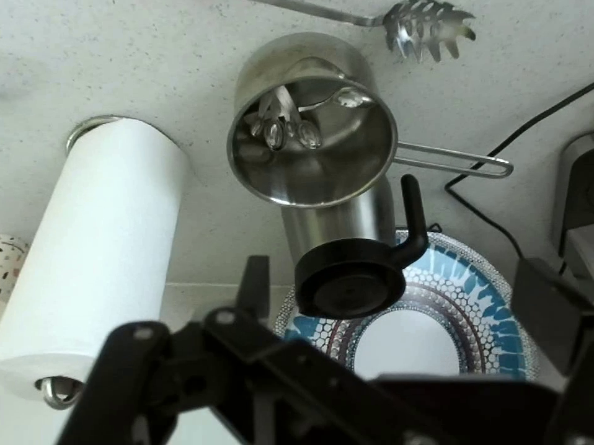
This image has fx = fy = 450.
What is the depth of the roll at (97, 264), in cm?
42.8
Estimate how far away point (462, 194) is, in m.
0.659
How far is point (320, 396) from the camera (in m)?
0.083
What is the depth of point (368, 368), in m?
0.676
